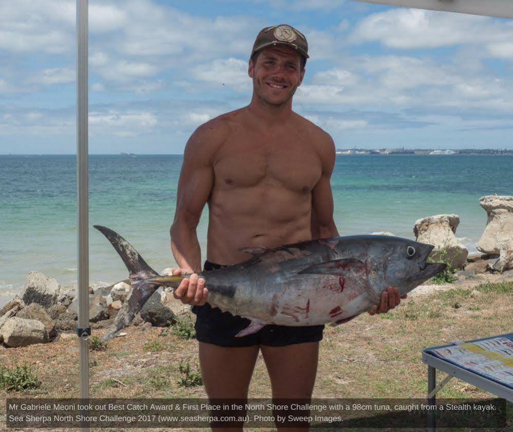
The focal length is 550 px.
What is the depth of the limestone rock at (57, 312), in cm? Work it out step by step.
Edge pixels: (51, 318), (64, 305)
Actual size ≈ 23.0 cm
Size in pixels = √((64 - 51)² + (318 - 305)²) = 18 px
Distance = focal length × actual size / size in pixels = 550 × 23.0 / 18 = 702.8 cm
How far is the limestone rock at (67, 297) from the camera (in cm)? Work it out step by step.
Edge pixels: (67, 286), (67, 306)
Actual size ≈ 27.5 cm
Size in pixels = 306 - 286 = 20 px
Distance = focal length × actual size / size in pixels = 550 × 27.5 / 20 = 756.2 cm
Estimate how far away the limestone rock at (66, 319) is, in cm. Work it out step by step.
Edge pixels: (56, 321), (77, 321)
Actual size ≈ 23.7 cm
Size in pixels = 77 - 56 = 21 px
Distance = focal length × actual size / size in pixels = 550 × 23.7 / 21 = 620.7 cm
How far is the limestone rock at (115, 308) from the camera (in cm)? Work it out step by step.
Edge pixels: (112, 301), (112, 316)
Actual size ≈ 18.4 cm
Size in pixels = 316 - 301 = 15 px
Distance = focal length × actual size / size in pixels = 550 × 18.4 / 15 = 674.7 cm
